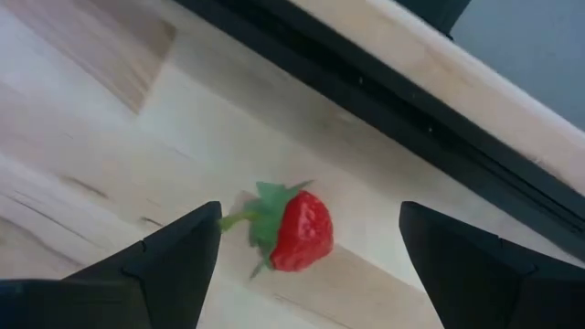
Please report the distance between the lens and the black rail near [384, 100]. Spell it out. five inches
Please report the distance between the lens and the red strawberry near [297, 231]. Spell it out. five inches
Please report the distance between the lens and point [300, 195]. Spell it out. five inches
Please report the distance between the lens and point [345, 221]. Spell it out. five inches
